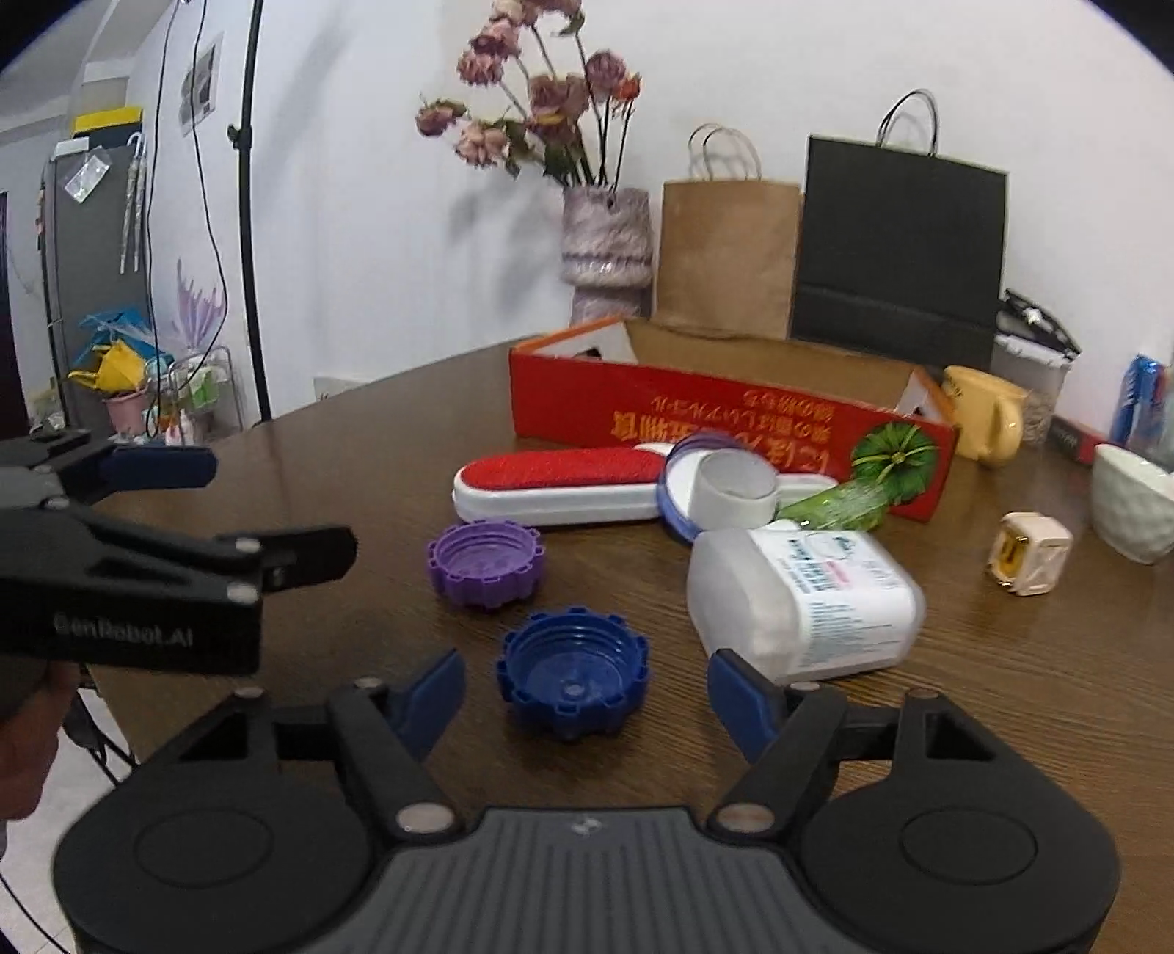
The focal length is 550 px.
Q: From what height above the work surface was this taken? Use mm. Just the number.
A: 156
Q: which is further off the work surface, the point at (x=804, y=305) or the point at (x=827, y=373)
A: point at (x=804, y=305)
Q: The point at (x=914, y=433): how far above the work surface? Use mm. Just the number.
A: 61
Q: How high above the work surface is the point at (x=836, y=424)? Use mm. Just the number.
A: 54
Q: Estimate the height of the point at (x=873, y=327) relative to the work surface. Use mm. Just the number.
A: 88
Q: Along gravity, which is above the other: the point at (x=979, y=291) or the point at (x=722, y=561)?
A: point at (x=979, y=291)
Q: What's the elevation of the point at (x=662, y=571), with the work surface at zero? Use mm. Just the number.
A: 0
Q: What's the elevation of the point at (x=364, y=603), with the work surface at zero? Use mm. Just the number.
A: 0
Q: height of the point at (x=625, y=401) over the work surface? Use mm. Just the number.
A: 43
